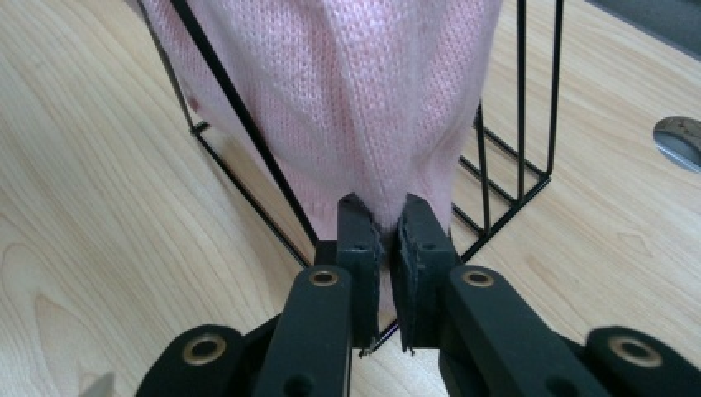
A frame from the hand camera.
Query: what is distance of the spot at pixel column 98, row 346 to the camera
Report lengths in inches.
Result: 7.5 inches.
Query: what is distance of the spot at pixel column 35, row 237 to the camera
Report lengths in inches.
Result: 8.6 inches.
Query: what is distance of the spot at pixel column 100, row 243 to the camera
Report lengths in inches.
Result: 8.5 inches.
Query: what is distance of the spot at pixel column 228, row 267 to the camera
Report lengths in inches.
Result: 8.3 inches.
